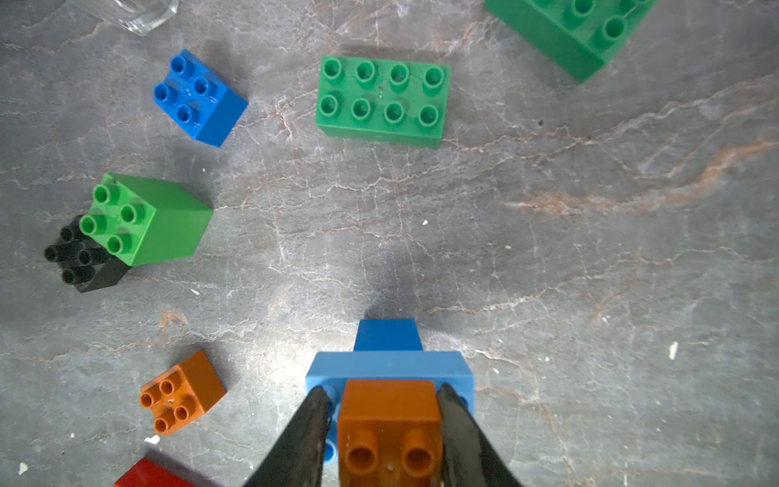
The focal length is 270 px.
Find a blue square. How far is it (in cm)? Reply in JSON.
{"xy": [198, 97], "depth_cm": 14.4}
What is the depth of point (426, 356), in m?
0.112
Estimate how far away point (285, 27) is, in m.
0.155
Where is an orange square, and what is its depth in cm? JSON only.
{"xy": [183, 393], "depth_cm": 16.0}
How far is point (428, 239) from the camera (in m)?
0.154
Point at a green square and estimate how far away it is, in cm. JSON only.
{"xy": [147, 218], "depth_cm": 13.1}
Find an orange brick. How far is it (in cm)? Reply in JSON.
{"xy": [389, 416], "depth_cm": 8.2}
